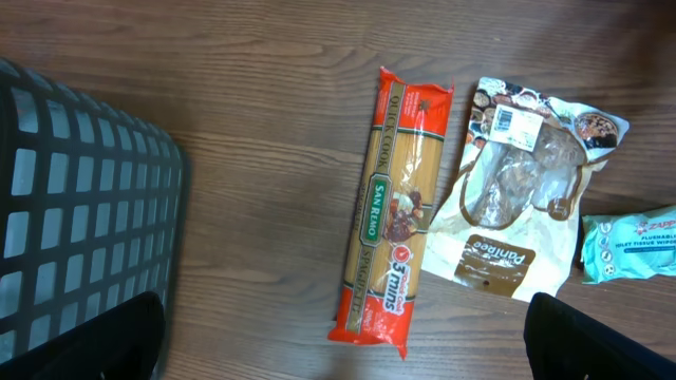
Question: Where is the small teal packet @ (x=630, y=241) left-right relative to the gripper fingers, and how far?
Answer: Right by 30.4 cm

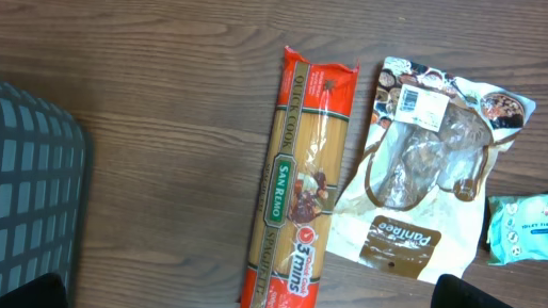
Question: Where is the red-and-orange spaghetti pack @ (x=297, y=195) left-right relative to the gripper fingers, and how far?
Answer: Right by 5.7 cm

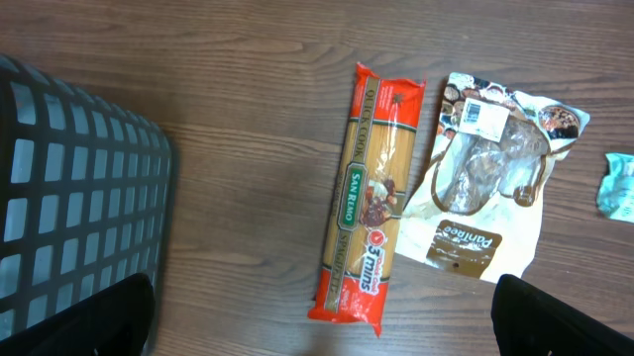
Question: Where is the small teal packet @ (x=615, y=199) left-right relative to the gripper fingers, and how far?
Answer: Right by 34.9 cm

